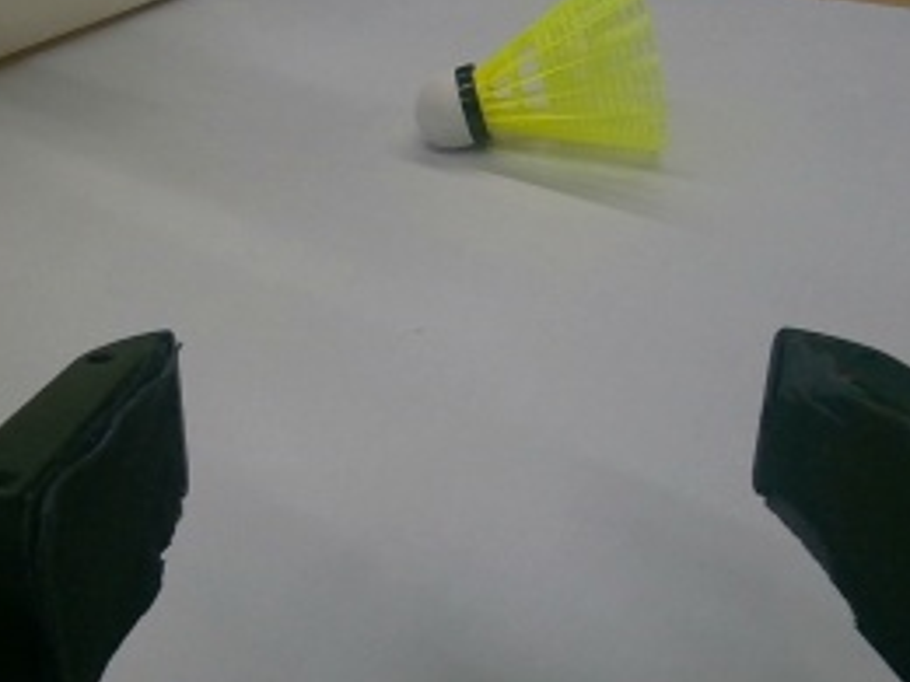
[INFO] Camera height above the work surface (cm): 13
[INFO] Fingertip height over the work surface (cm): 5
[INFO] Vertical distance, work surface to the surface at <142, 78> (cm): 0
